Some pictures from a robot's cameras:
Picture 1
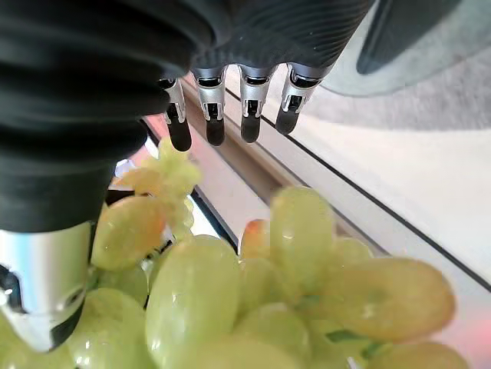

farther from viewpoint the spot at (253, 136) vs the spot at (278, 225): spot at (253, 136)
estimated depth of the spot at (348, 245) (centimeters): 7.2
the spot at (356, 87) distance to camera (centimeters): 66.4
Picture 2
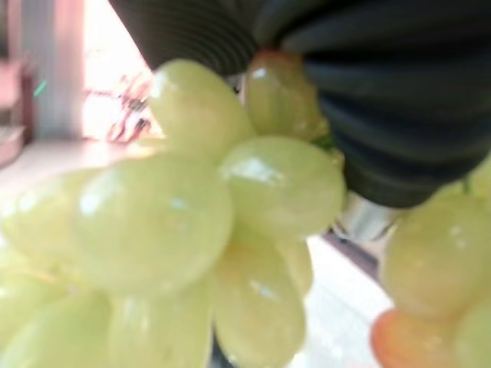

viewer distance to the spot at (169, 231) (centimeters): 6.2
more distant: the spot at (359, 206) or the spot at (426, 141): spot at (359, 206)
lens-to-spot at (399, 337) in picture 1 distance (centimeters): 5.6
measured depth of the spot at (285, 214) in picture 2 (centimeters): 7.3
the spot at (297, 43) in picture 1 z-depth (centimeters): 6.8
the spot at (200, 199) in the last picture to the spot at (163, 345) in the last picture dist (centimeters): 4.4
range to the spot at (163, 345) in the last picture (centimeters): 7.0
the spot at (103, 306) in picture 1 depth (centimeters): 6.5
